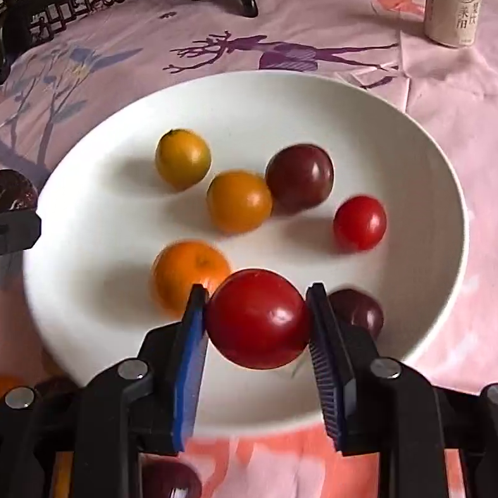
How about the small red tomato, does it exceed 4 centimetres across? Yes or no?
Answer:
no
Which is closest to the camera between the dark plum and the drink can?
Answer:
the dark plum
